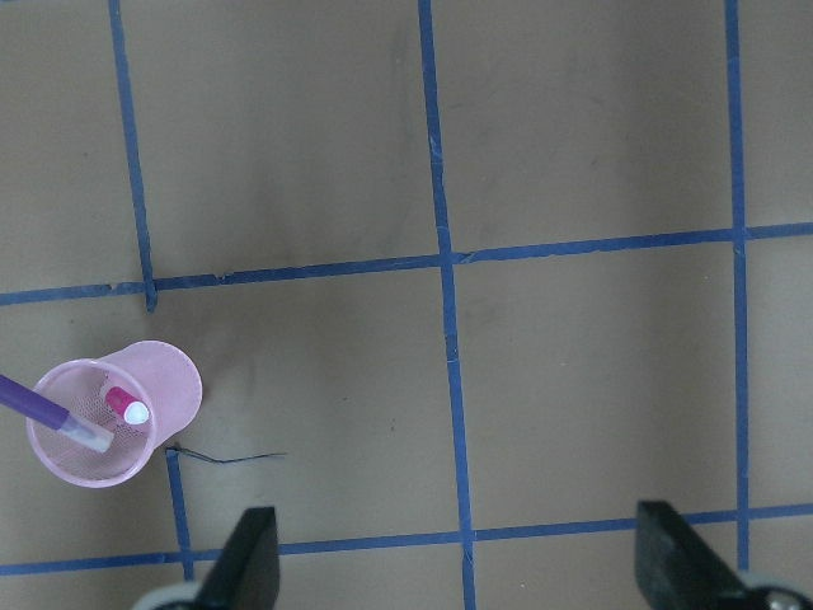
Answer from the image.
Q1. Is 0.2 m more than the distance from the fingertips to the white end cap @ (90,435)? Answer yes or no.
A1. No

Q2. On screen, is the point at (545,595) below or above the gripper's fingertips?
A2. Below

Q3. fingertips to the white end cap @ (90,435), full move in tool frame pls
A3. 0.230 m left; 0.052 m down; 0.237 m forward

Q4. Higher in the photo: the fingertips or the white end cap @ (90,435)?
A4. The white end cap @ (90,435)

